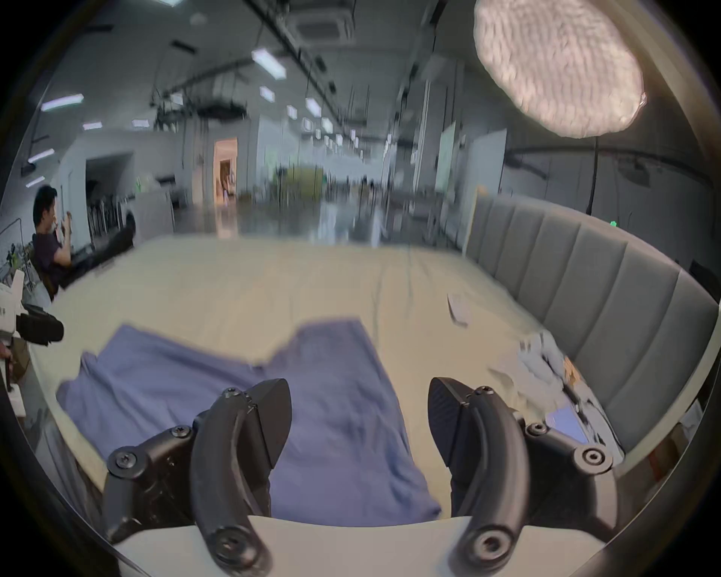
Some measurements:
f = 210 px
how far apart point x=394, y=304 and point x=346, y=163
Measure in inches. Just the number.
275.9

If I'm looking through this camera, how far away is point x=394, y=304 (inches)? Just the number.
21.9

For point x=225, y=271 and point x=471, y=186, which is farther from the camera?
point x=471, y=186

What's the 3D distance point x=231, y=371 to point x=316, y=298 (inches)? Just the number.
11.3

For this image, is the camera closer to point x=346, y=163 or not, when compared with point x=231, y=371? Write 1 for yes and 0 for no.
0

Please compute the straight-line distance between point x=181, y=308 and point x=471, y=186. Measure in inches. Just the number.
141.5

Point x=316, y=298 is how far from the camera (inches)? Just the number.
21.5

